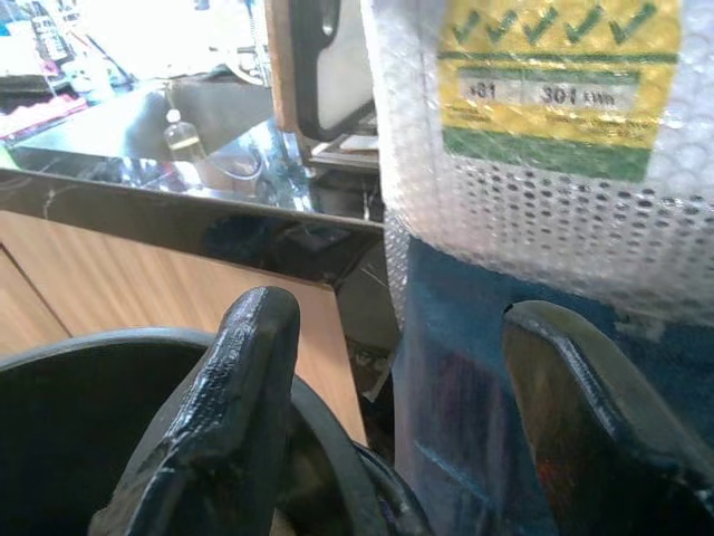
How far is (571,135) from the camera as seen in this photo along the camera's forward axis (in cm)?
17.2

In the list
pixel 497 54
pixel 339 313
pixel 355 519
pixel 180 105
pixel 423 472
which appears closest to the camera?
pixel 355 519

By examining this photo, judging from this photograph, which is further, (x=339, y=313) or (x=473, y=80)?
(x=339, y=313)

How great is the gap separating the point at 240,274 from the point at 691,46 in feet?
1.752

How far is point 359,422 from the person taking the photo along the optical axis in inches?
26.29

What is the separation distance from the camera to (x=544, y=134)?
0.177m

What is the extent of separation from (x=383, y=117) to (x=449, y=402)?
21.9cm

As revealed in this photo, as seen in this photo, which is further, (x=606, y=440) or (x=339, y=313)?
(x=339, y=313)

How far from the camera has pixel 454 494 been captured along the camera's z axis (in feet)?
1.273

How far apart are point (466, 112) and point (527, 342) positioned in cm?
13.0

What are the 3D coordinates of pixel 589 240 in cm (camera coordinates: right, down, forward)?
(10.2, -1.3, 20.0)

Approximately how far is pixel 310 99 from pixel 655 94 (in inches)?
10.89

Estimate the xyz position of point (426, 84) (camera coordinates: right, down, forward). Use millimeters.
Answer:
(29, -80, 194)

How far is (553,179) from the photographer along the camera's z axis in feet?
0.616

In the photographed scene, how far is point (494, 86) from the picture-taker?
0.177 meters

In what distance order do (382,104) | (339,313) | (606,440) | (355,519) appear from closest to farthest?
(606,440) → (355,519) → (382,104) → (339,313)

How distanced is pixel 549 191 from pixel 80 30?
52.48 inches

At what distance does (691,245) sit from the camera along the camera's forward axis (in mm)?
176

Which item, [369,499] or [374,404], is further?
[374,404]

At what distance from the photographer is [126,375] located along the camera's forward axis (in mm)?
241

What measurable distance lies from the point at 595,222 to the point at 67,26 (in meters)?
1.359

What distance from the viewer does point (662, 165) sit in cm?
16.1

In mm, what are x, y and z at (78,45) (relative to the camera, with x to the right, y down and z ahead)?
(-701, -563, 1130)
